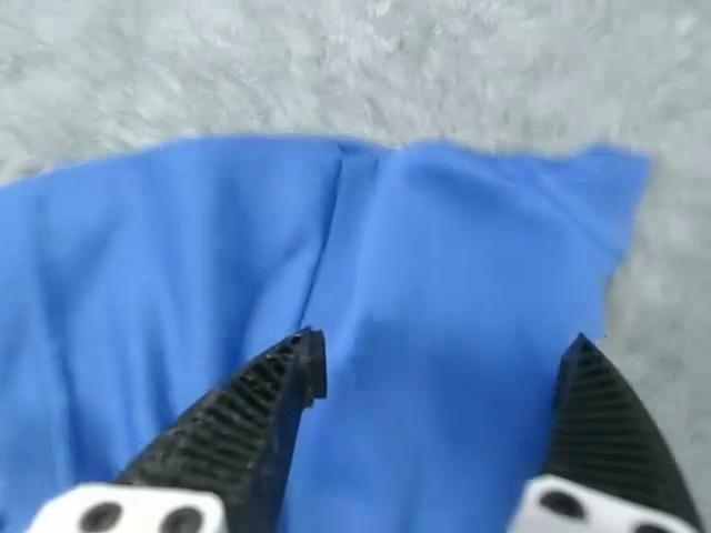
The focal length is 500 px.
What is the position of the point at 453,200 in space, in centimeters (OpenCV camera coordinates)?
(3.0, -1.7, 14.6)

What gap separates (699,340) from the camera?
0.149 metres

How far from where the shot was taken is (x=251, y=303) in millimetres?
160

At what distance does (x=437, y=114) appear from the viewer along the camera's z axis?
0.157 meters

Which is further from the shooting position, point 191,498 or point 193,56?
point 193,56

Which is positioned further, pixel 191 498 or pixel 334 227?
pixel 334 227

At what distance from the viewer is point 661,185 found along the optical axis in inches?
5.92

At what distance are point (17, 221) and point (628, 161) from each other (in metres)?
0.200

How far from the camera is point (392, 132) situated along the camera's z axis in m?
0.159

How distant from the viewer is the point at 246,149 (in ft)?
0.539

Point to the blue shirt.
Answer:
(446,255)

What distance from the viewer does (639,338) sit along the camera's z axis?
5.96 inches

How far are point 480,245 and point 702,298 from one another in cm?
6.8

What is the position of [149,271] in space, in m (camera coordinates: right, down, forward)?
(-0.065, 0.004, 0.166)

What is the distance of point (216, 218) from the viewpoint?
160 mm

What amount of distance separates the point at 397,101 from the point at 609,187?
0.068 meters

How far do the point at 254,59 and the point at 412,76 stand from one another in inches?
1.99
